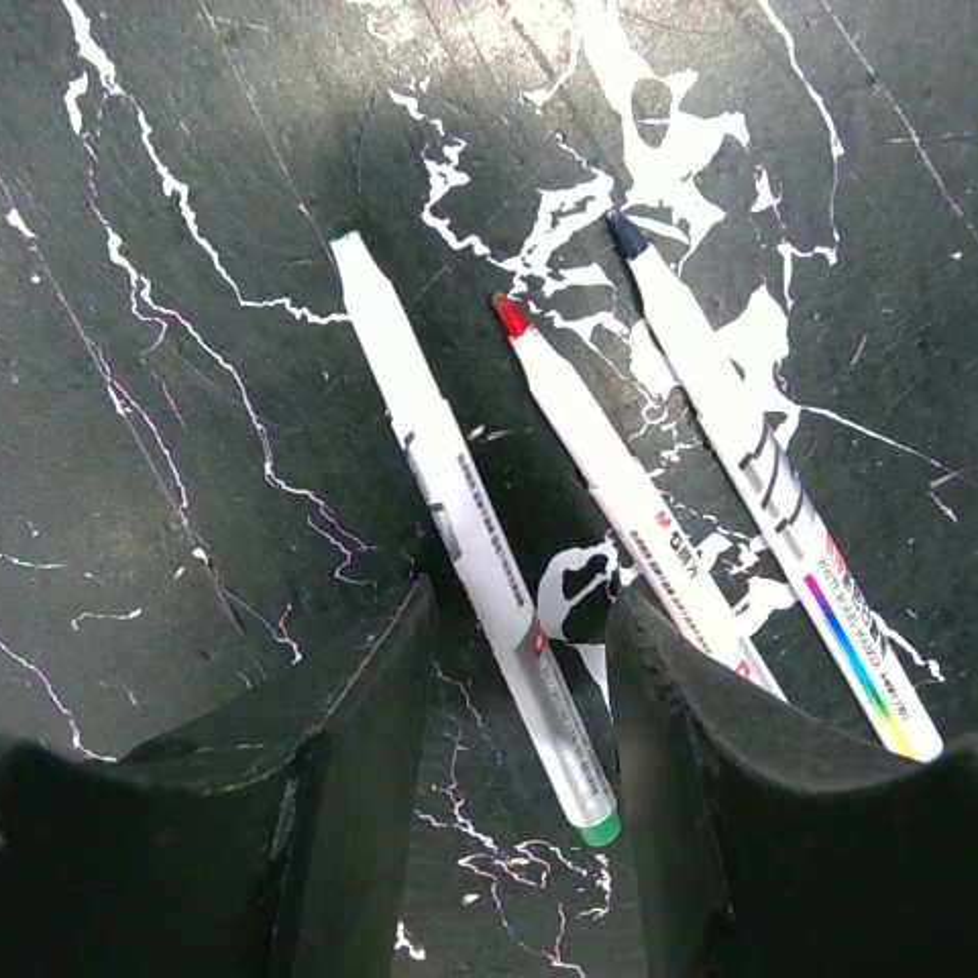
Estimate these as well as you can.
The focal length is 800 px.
If the image's left-right axis were reversed, which side of the green-tipped pen near (469, 551) would the blue-tipped pen near (765, 479) be on: left or right?
=> left
Camera's view: is leftward or rightward the way to push the green-tipped pen near (469, 551) so it ends up touching the blue-tipped pen near (765, 479)?
=> rightward
